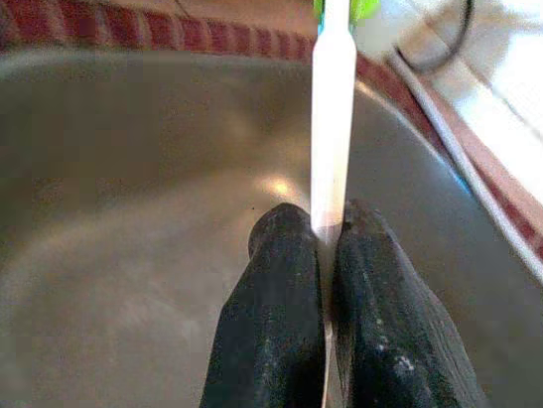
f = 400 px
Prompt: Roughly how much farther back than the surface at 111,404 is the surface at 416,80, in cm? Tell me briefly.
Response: 9.6 cm farther.

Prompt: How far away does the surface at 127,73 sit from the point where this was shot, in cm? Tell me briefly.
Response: I'd estimate 19.3 cm.

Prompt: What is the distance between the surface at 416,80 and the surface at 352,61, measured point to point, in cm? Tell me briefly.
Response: That's roughly 28.7 cm.

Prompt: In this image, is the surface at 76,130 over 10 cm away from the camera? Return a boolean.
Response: true

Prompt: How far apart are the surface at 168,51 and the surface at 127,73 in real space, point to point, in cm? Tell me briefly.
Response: roughly 2.3 cm

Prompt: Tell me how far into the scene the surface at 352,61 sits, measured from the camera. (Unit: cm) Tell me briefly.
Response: Close to 8.0 cm.

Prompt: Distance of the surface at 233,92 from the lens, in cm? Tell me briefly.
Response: Its depth is about 26.2 cm.

